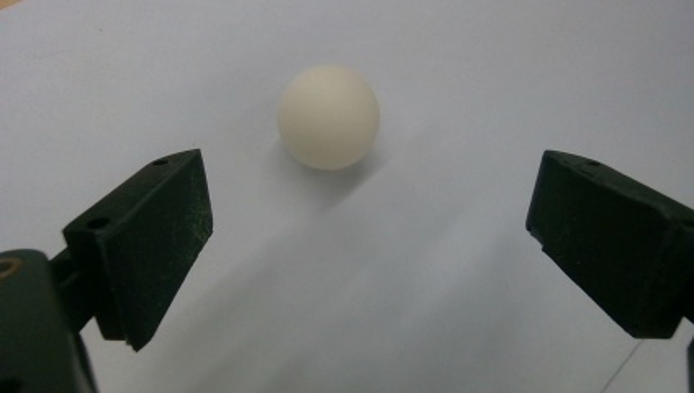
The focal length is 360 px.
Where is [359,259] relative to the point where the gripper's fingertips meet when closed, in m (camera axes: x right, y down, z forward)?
(0.000, 0.029, 0.030)

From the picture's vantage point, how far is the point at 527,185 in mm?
154

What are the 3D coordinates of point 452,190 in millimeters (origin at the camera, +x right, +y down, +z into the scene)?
(45, -3, 151)

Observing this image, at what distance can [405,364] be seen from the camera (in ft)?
0.410

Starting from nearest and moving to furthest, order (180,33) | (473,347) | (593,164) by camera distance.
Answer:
(593,164), (473,347), (180,33)

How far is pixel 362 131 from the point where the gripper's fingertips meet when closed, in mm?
27

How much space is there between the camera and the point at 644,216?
65mm

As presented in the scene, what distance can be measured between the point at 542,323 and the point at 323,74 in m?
0.123

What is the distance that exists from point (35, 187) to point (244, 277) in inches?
3.68

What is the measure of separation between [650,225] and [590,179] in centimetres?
1.6

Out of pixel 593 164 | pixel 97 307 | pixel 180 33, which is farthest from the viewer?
pixel 180 33

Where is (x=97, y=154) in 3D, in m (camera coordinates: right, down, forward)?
(-0.105, -0.018, 0.148)

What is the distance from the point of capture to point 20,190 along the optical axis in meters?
0.140

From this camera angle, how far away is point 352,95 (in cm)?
12.4

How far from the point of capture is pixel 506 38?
186 mm

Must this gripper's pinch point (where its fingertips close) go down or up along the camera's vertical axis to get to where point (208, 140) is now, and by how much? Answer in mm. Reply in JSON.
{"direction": "up", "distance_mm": 20}

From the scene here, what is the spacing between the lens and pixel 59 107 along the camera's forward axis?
156 mm

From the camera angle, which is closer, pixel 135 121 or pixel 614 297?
pixel 614 297

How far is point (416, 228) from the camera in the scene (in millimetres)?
144

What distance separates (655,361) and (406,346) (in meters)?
0.093

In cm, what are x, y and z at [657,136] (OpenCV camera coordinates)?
(14.8, -2.9, 16.8)

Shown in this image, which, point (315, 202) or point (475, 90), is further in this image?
point (475, 90)

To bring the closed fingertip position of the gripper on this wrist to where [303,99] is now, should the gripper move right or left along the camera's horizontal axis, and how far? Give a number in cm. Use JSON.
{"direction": "left", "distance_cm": 2.0}

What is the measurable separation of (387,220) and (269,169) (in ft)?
0.176

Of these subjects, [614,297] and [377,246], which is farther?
[377,246]

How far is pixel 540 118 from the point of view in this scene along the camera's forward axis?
16.8cm

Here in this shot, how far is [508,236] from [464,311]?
0.121 feet
